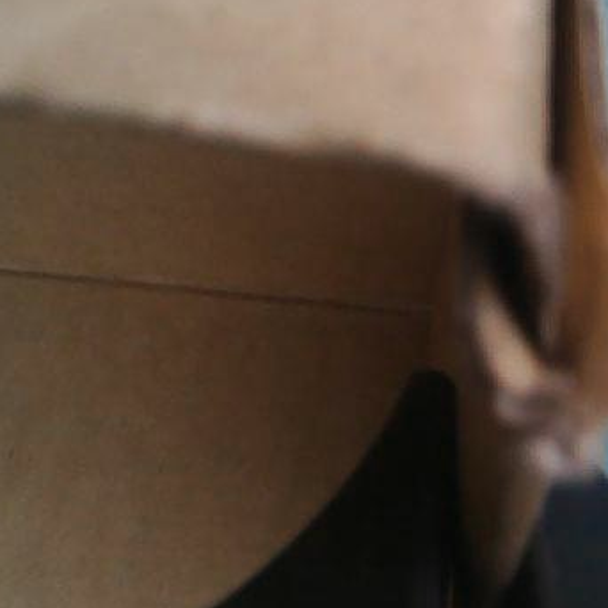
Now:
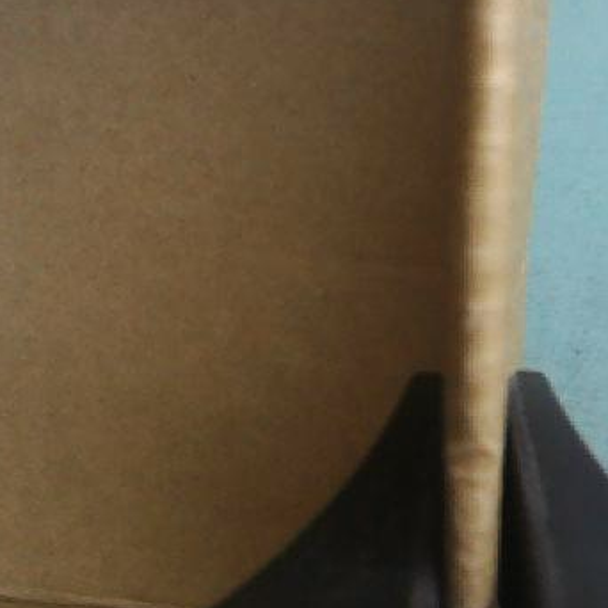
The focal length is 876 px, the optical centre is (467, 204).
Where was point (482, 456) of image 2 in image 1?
moved
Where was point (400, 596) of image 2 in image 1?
on the gripper
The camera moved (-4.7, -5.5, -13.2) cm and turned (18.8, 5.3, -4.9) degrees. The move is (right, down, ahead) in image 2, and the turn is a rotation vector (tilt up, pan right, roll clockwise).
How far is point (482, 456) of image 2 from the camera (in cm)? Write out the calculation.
In image 1: it moved, so can't triangulate
Estimated depth: about 9.6 cm
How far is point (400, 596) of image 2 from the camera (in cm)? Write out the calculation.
In image 1: it moves with the camera, so can't triangulate
Estimated depth: about 6.9 cm
